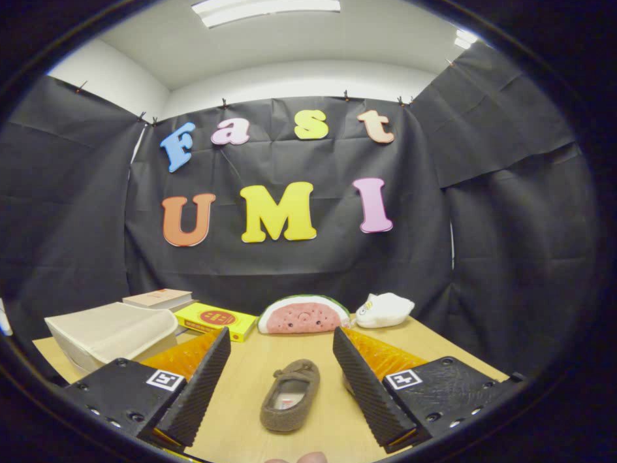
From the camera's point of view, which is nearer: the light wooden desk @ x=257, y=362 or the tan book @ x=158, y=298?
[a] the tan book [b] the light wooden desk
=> [b]
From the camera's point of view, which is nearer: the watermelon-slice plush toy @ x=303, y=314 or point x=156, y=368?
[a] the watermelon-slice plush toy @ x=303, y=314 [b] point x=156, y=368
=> [b]
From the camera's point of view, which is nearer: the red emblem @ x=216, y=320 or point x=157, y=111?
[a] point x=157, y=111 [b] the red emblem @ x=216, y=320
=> [b]
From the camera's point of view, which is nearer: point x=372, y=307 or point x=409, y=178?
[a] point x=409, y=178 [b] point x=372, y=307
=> [b]
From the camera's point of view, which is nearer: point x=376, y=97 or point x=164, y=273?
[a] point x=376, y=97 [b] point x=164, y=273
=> [b]
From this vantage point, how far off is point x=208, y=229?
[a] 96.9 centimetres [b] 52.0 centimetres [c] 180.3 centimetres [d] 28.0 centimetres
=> [a]
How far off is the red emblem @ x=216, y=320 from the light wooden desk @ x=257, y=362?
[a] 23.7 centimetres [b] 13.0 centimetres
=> [a]
